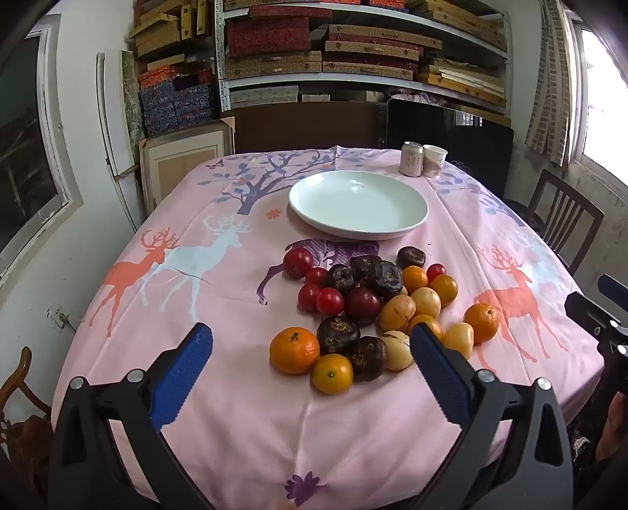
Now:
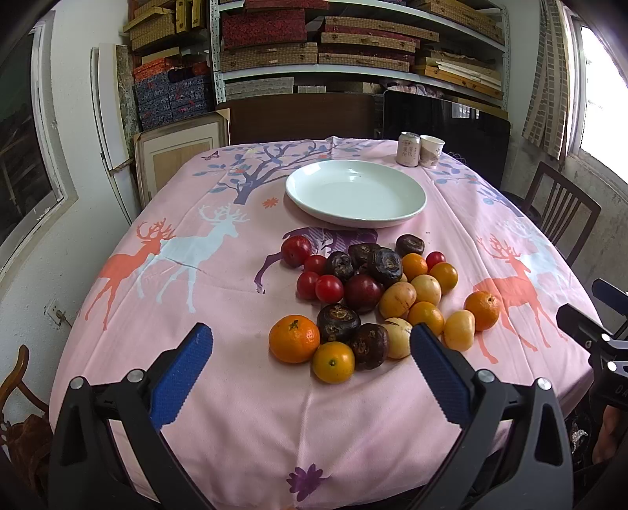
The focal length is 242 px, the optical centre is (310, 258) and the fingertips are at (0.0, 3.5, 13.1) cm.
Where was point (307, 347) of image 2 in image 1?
[306, 359]
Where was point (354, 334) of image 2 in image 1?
[353, 346]
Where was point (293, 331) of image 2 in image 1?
[293, 343]
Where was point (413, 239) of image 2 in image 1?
[415, 251]
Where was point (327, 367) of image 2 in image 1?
[326, 378]
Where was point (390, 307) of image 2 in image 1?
[390, 320]
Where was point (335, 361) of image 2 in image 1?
[334, 373]
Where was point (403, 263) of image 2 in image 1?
[404, 276]
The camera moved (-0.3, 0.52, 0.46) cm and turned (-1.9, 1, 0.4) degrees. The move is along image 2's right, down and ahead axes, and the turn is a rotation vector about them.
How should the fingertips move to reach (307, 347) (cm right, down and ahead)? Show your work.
Match in image 1: (306, 359)
Lens distortion: small
With the camera's turn undone = (306, 359) rotated by (1.9, -1, -0.4) degrees = (303, 350)
Shift in x = 303 − 307 = -4 px, too small to triangulate
Estimated depth ≈ 19.5 cm
Right of the camera ≈ -0.3 cm
Down from the camera ≈ 7.5 cm
From the fingertips = (right, down, depth) − fingertips = (-0.3, 7.5, 19.5) − (0.0, 3.5, 13.1) = (-0.3, 4.0, 6.4) cm
Between the fingers? no
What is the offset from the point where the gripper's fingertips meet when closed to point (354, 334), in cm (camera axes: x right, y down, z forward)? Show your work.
Match in image 1: (353, 346)
Lens distortion: small
With the camera's turn undone = (353, 346) rotated by (1.9, -1, -0.4) degrees = (349, 336)
Shift in x = 349 − 354 = -5 px, too small to triangulate
Estimated depth ≈ 21.1 cm
Right of the camera ≈ 4.0 cm
Down from the camera ≈ 6.9 cm
From the fingertips = (right, down, depth) − fingertips = (4.0, 6.9, 21.1) − (0.0, 3.5, 13.1) = (4.0, 3.4, 8.0) cm
Between the fingers? no
